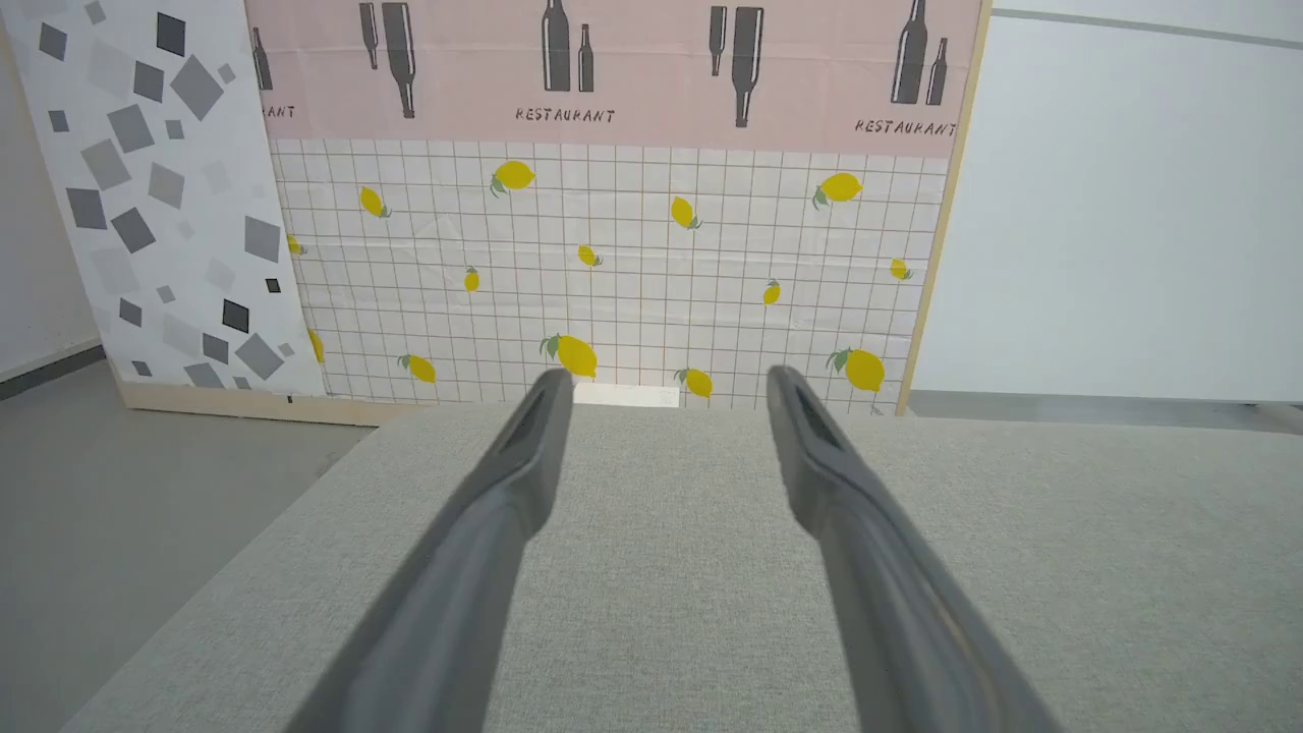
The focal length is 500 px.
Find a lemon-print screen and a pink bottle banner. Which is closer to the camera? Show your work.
Lemon-print screen: at (611, 265), depth ≈ 93.9 cm
Pink bottle banner: at (631, 62), depth ≈ 81.0 cm
Depths: 81.0 < 93.9
Answer: pink bottle banner
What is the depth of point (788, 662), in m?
0.25
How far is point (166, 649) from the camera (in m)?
0.26
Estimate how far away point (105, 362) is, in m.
1.33
